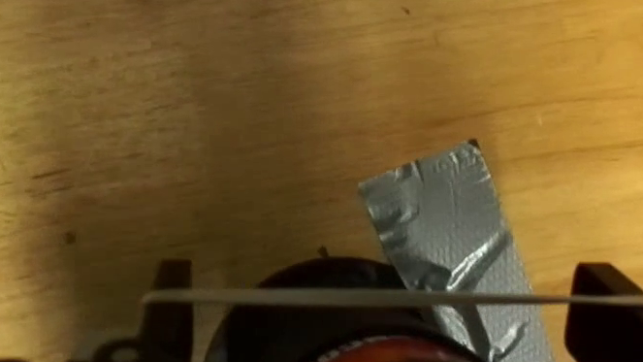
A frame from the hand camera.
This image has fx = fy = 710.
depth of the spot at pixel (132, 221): 9.9 inches
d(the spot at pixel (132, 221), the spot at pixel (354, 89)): 3.7 inches
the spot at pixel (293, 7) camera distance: 10.1 inches
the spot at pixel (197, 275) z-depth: 10.0 inches
